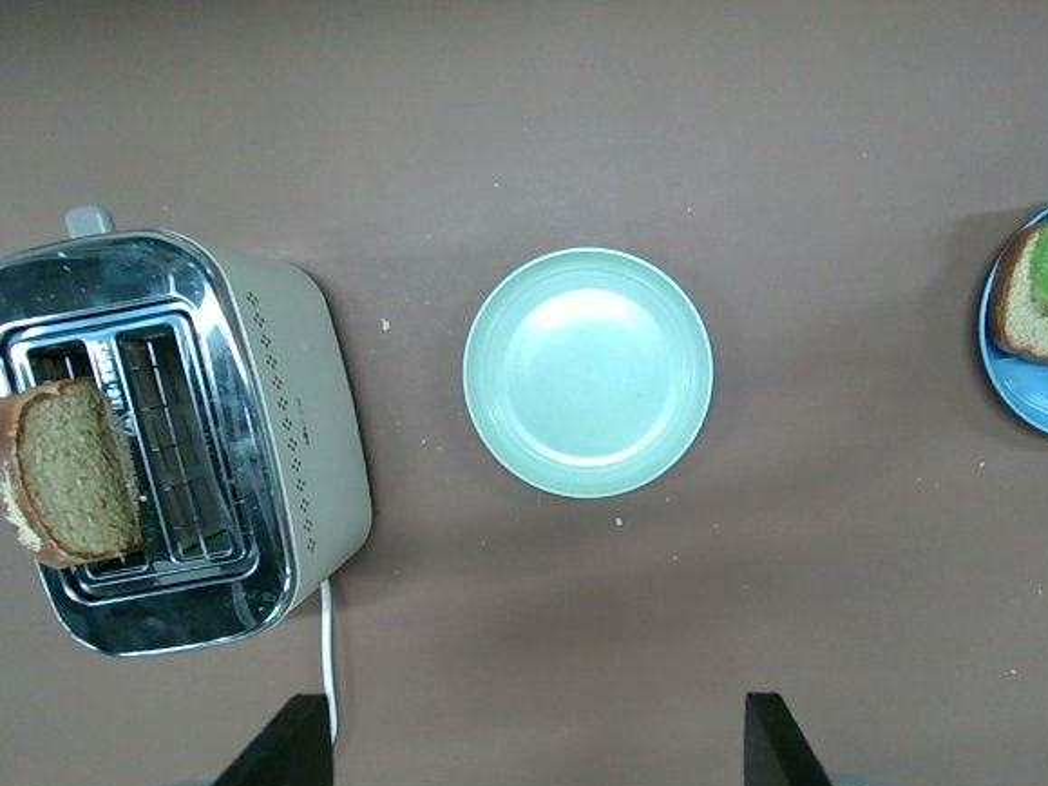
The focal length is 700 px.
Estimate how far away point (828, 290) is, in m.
0.574
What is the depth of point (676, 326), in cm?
56.3
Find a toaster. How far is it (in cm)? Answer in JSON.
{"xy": [272, 419], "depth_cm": 41.9}
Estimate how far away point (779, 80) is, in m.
0.551
